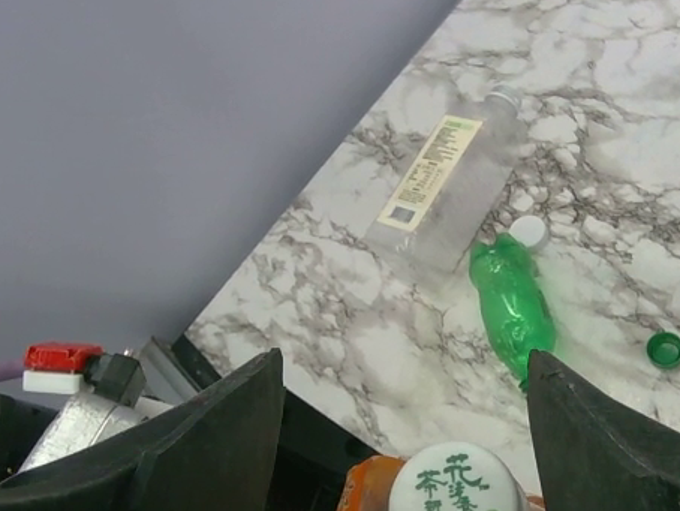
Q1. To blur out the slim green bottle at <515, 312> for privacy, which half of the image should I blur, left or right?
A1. right

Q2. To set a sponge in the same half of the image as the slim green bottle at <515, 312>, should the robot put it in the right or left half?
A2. right

